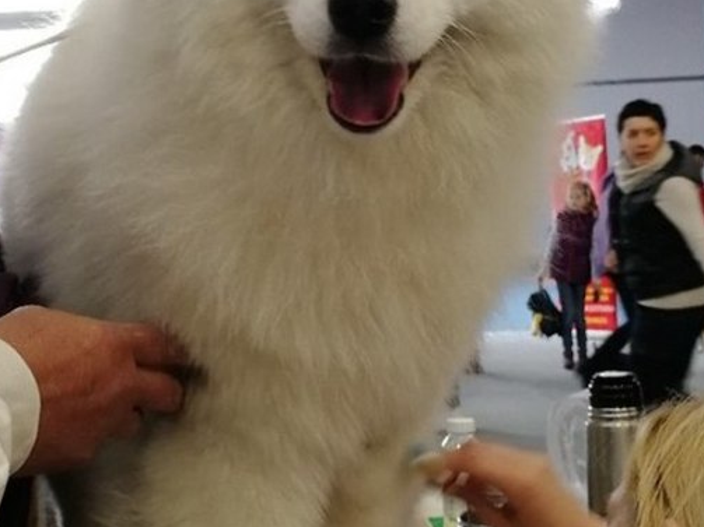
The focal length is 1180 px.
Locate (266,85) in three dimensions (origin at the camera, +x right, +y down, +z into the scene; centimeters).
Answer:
(-9, -19, 125)

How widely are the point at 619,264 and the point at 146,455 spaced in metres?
3.23

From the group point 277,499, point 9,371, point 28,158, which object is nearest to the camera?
point 9,371

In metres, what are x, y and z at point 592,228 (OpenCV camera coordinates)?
(1.41, -0.21, 6.90)

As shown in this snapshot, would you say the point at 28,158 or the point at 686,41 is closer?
the point at 28,158

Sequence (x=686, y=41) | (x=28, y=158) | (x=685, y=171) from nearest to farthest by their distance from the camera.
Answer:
(x=28, y=158) < (x=685, y=171) < (x=686, y=41)

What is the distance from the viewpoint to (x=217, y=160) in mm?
1241

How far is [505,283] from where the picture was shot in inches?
55.5

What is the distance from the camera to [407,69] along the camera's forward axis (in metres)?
1.25

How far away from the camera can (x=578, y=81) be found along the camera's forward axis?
4.58 ft

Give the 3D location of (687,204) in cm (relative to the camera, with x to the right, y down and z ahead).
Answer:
(114, -20, 399)

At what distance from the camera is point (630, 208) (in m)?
4.14

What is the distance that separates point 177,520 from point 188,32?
0.51m

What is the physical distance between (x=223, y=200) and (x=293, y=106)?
125mm

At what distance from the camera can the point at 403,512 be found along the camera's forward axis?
57.6 inches

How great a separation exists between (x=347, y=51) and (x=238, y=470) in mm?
450

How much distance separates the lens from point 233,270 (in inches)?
47.6

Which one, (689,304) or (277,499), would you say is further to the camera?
(689,304)

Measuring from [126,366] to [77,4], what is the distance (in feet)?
2.08

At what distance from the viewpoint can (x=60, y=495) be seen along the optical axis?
1600mm

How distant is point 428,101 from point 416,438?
16.1 inches

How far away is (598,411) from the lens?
2.00 m

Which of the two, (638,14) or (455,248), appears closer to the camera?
(455,248)
